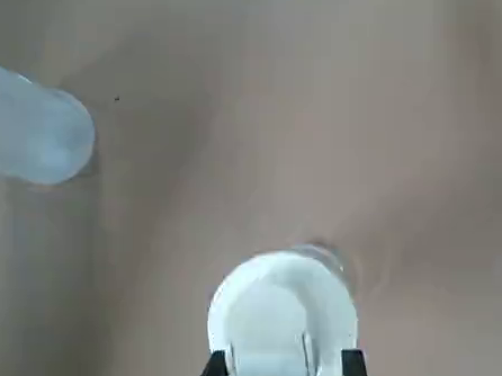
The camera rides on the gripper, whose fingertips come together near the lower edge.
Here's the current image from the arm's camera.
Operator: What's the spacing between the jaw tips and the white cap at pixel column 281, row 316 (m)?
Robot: 0.018 m
